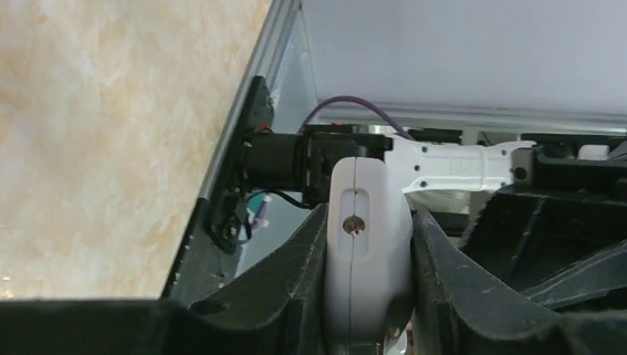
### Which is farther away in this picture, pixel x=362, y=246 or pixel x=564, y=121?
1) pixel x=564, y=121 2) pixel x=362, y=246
1)

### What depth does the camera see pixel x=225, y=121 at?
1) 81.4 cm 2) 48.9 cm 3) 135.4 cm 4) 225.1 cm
2)

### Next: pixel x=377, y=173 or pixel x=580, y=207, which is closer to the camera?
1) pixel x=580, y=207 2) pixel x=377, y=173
2)

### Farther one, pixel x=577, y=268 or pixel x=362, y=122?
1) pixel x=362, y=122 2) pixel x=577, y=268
1)

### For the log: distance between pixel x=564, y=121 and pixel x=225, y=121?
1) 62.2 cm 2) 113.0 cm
1)

